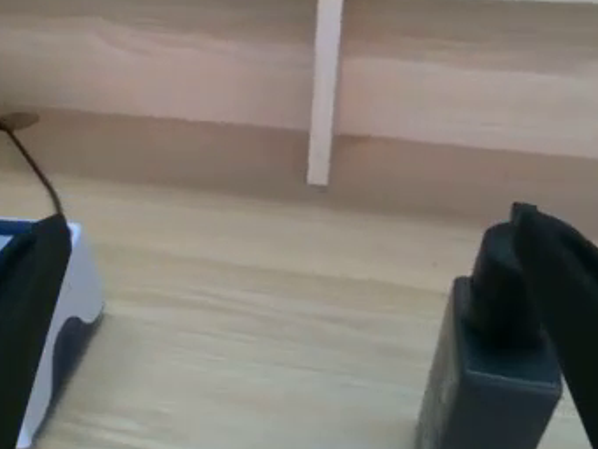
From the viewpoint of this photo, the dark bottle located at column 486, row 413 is 0.222 meters away.
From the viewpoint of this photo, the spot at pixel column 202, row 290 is 0.413 meters away.
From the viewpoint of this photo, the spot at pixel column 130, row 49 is 0.605 meters away.
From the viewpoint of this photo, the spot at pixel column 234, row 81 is 0.602 meters away.
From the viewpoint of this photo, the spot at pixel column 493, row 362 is 0.219 meters away.
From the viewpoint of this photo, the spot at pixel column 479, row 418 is 0.224 meters away.
